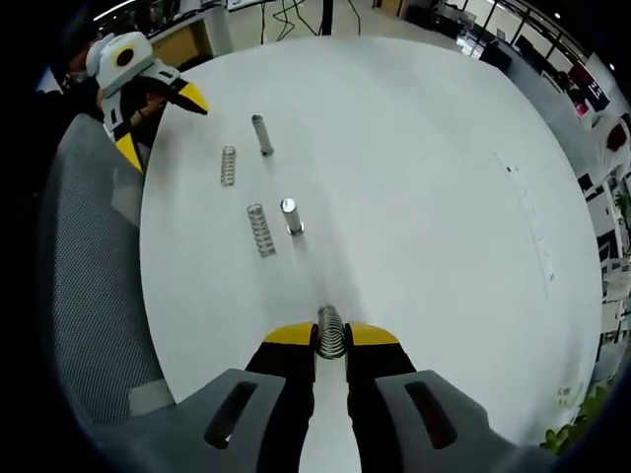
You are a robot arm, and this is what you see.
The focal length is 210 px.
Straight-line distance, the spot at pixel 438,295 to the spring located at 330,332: 14.1 cm.
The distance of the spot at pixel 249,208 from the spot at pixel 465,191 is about 27.4 cm.
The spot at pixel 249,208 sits 21.5 cm from the camera.
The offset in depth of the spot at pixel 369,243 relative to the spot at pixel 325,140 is -3.9 cm.
